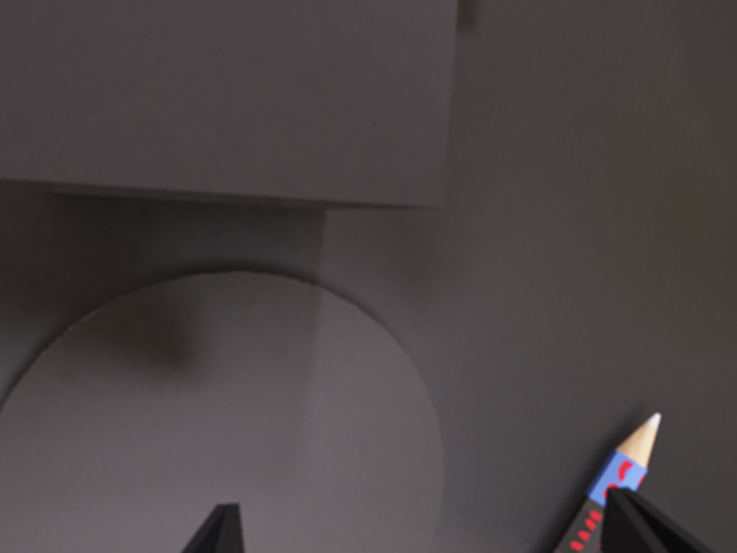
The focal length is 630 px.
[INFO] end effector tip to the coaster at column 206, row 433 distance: 0.053 meters.
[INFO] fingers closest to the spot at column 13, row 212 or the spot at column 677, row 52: The spot at column 13, row 212.
